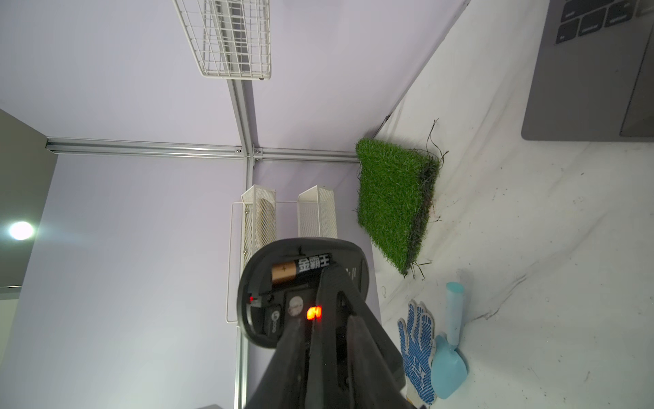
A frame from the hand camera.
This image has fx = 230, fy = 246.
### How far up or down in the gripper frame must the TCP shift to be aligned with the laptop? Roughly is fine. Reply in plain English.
7 centimeters up relative to the gripper axis.

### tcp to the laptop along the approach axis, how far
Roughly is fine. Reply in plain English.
Still 17 centimeters.

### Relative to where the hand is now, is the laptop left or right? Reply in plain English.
Right!

